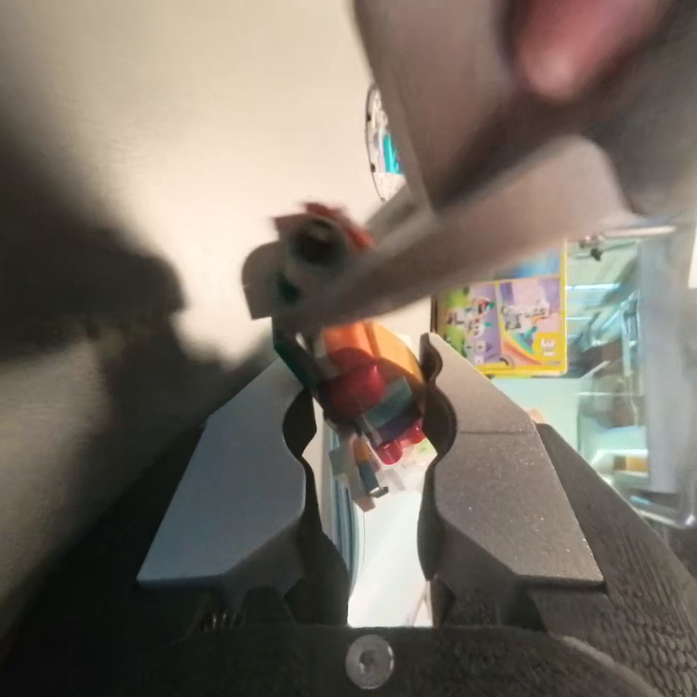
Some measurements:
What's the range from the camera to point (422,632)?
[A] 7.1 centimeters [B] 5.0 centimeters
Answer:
[B]
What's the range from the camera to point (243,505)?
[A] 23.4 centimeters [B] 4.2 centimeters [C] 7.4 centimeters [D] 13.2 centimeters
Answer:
[C]
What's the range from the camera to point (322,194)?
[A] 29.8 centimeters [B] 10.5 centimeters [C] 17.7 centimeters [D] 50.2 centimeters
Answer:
[C]
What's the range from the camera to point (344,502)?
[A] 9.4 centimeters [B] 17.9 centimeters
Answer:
[B]
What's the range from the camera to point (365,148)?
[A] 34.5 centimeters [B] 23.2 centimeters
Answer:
[B]
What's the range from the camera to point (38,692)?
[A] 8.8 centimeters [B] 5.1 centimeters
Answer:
[B]
